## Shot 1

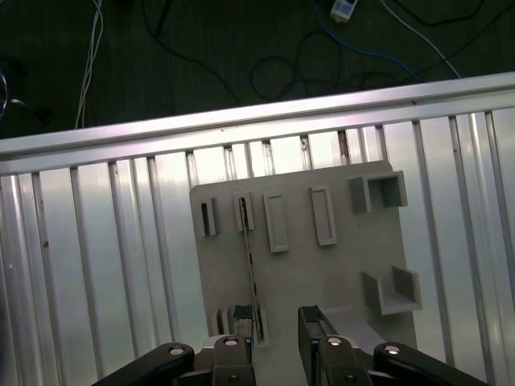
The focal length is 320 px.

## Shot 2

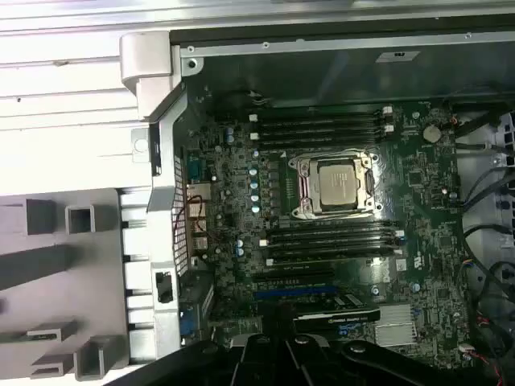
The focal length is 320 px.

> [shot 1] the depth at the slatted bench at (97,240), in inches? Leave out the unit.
12.8
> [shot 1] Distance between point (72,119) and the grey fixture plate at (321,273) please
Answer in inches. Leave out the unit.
46.5
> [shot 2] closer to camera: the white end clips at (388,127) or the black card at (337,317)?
black card
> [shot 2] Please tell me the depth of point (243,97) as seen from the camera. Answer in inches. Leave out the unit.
12.7
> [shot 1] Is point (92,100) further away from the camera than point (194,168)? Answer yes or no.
yes
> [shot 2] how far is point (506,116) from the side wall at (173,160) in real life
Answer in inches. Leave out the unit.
14.7
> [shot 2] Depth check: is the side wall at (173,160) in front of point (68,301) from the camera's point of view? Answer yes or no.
yes
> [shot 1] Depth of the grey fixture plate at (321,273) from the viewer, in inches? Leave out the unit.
12.5
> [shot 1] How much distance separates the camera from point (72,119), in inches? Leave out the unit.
45.7
